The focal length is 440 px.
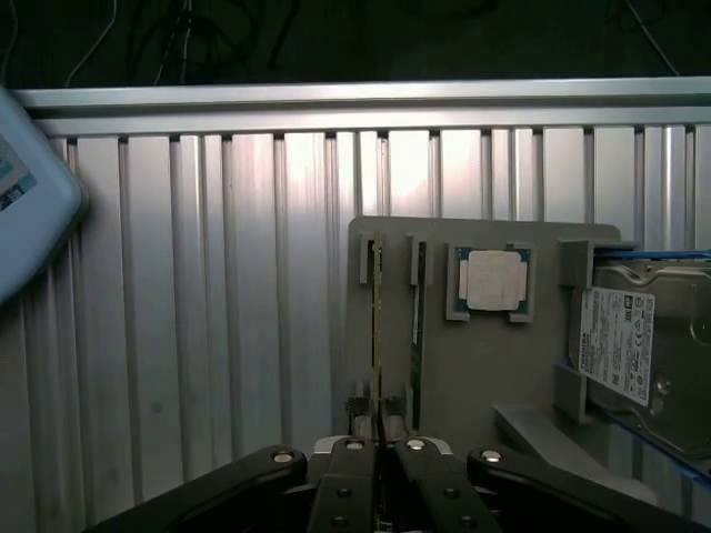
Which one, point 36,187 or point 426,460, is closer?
point 426,460

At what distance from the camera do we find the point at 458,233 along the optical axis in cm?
32.8

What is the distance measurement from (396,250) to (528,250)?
96mm

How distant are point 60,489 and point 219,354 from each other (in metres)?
0.165

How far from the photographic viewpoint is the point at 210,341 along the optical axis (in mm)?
337

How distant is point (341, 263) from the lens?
1.102ft

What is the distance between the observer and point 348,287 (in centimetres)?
32.9

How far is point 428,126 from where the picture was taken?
1.096ft

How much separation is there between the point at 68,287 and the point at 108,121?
13.1 cm

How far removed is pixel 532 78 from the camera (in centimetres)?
114.3

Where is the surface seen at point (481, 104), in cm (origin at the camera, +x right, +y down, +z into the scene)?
(9.8, -12.9, 33.5)

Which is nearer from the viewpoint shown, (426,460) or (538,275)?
(426,460)

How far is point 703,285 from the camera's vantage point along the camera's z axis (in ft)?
0.664

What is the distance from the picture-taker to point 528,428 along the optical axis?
0.972 feet

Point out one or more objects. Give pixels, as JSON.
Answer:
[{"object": "ram", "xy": [378, 322]}]

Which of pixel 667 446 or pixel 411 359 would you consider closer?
pixel 667 446

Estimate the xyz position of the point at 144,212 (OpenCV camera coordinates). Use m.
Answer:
(-0.161, -0.046, 0.335)

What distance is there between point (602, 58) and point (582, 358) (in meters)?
1.163
